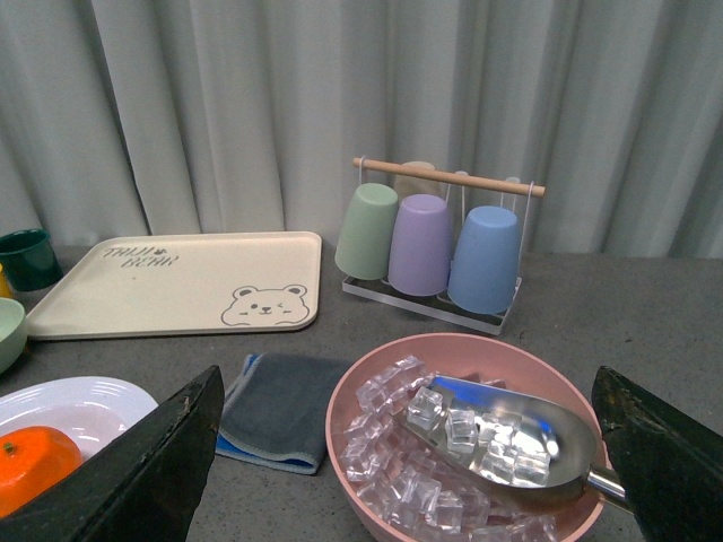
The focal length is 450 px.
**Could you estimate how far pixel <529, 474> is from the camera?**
about 30.3 cm

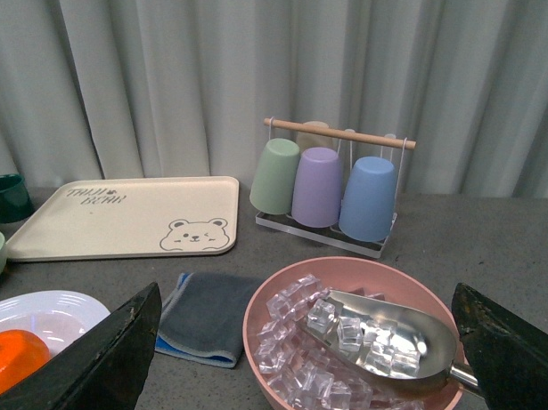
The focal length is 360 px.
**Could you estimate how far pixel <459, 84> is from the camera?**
about 67.1 cm

